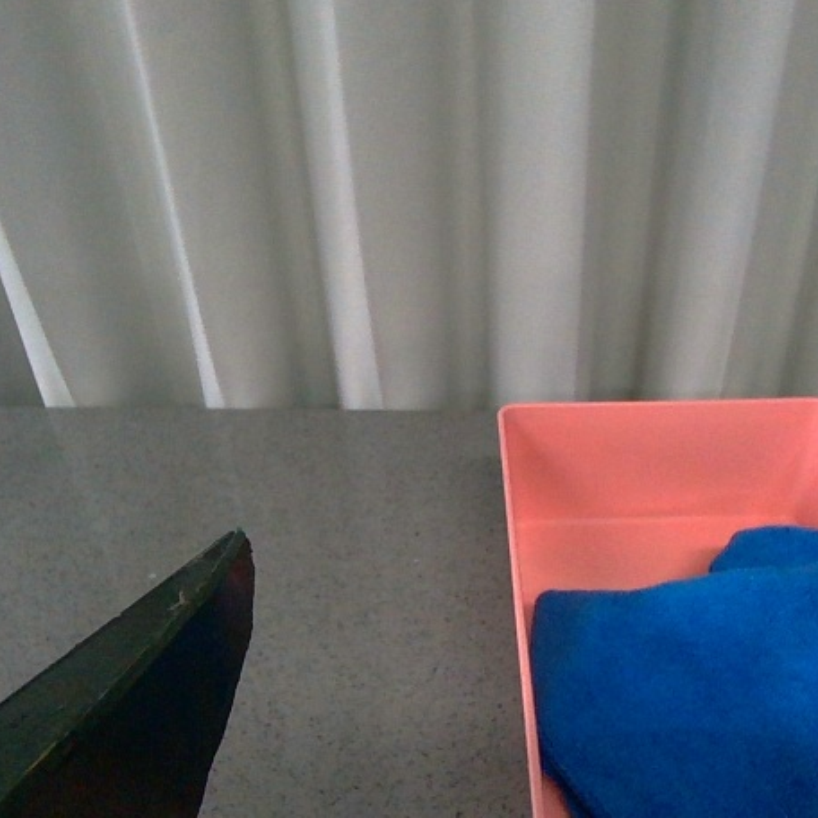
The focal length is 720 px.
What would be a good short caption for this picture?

Blue cloth in a pink bin

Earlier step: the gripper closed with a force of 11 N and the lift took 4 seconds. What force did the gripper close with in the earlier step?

11 N

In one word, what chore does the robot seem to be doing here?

Tidying

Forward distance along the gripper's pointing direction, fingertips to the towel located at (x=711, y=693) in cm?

15.8

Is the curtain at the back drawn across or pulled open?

Drawn across

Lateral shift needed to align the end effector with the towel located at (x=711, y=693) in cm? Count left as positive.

-10.8

